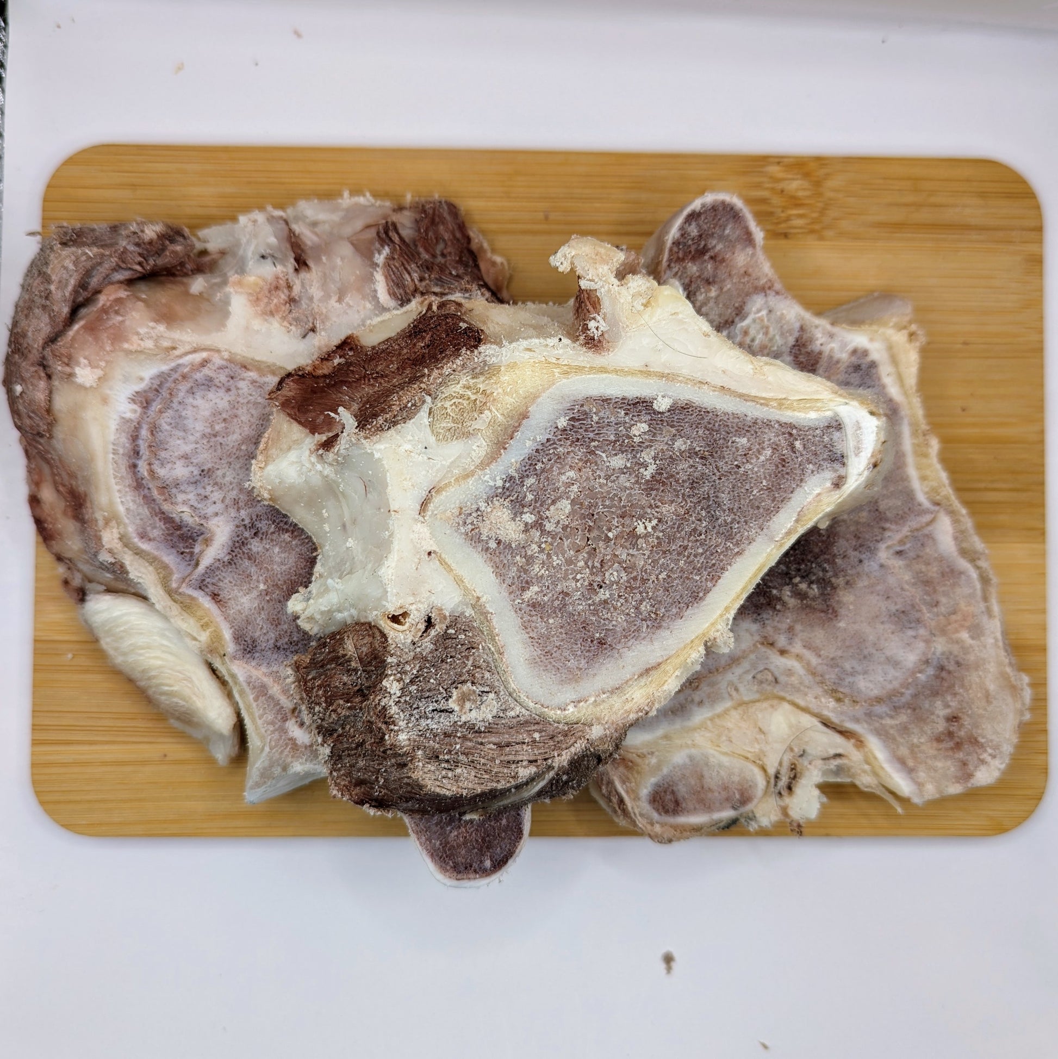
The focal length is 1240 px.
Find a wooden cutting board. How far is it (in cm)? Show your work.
Location: (529, 220)
Edge pixels: (40, 582), (1041, 286)
Span in pixels = √((1041 − 40)² + (582 − 286)²) = 1044 px
Actual span ≈ 28.8 cm
Depth = focal length × actual span / span in pixels = 1240 × 28.8 / 1044 = 34.2 cm
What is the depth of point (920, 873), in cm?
35.3
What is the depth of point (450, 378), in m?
0.279
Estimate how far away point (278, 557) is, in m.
0.311
